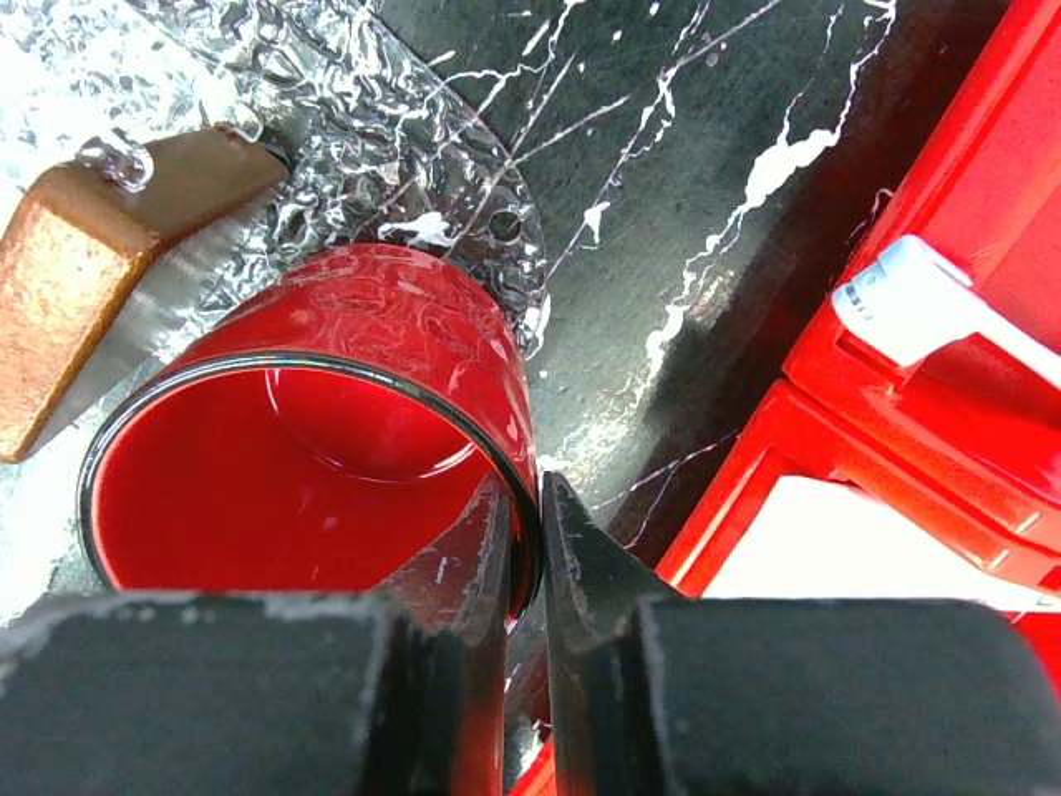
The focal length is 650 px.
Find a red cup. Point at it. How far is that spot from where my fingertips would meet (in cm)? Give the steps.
Where the fingertips would meet: at (529, 489), depth: about 14.9 cm
Red cup: at (329, 430), depth: about 19.1 cm
Ahead = object depth - fingertip depth = 19.1 - 14.9 = 4.2 cm
Right of the fingertips: about -5.9 cm
Down from the fingertips: about -1.2 cm
Total distance = sqrt(ahead^2 + right^2 + down^2) = sqrt(4.2^2 + (-5.9)^2 + (-1.2)^2) = 7.3 cm
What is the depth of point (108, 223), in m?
0.102
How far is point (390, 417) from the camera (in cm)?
19.1
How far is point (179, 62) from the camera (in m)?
0.161
